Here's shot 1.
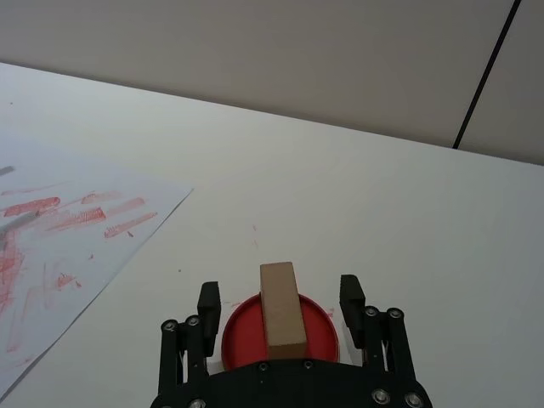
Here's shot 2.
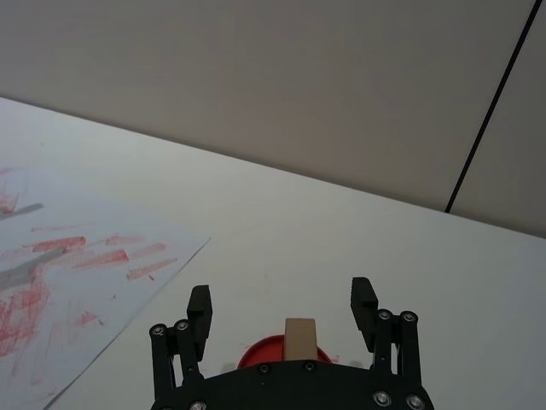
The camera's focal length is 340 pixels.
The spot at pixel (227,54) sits 14.9 in from the camera.
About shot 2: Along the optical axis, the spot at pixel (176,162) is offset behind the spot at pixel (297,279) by 5.8 in.
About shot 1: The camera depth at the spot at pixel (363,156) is 12.8 in.
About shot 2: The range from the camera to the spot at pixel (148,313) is 10.0 in.
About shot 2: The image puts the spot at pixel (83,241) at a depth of 12.3 in.
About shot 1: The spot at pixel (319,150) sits 13.2 in from the camera.
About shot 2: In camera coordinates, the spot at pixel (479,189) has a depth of 13.5 in.
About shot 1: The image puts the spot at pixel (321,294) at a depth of 8.8 in.
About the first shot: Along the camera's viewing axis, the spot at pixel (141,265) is 9.5 in out.
